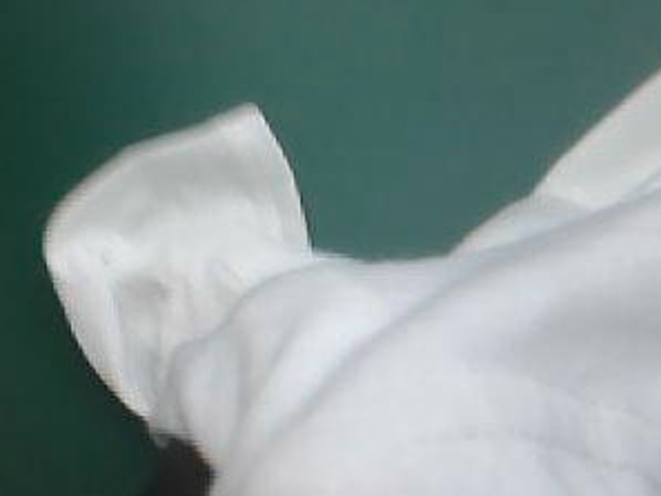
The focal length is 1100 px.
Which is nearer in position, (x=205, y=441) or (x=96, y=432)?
(x=205, y=441)

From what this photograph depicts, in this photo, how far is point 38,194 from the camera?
0.47 meters

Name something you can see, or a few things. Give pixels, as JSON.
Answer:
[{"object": "T-shirt", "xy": [488, 399]}]

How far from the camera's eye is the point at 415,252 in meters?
0.43

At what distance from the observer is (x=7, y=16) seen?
19.56 inches

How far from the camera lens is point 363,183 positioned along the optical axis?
44.4 centimetres

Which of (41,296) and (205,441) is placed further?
(41,296)

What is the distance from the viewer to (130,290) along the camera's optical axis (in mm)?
421

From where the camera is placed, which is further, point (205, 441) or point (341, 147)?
point (341, 147)

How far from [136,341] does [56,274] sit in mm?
41

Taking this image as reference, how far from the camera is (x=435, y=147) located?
0.44 meters

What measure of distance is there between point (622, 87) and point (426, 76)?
3.00 inches

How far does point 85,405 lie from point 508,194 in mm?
186

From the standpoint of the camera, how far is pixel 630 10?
44.8 centimetres

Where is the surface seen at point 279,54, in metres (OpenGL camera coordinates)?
(-0.022, 0.083, -0.468)

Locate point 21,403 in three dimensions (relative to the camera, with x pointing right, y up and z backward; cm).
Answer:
(-12.4, -6.3, -43.8)

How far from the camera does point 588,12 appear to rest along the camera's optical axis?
45.1cm

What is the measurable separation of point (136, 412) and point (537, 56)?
21.3 cm
